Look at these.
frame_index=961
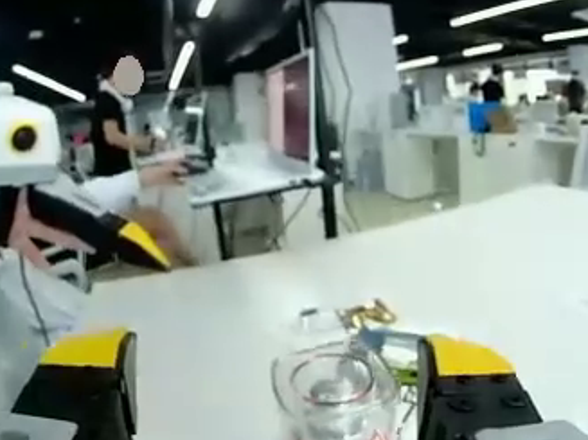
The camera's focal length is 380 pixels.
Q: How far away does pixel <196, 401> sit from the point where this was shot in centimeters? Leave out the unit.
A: 33
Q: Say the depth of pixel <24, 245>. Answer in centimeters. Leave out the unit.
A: 28
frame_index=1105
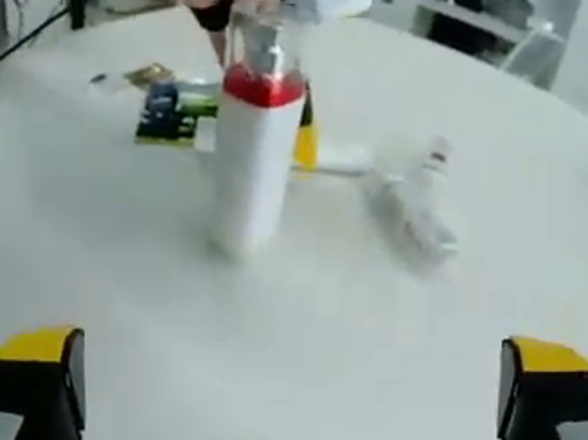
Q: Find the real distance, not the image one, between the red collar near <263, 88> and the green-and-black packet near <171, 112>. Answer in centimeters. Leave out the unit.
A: 25
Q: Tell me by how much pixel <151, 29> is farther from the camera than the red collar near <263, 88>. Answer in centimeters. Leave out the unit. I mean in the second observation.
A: 45
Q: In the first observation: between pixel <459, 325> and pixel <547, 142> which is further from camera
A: pixel <547, 142>
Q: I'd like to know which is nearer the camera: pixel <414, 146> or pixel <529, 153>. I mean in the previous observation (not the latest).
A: pixel <529, 153>
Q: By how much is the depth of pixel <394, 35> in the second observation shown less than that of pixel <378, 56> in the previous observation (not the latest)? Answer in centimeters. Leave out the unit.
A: 365
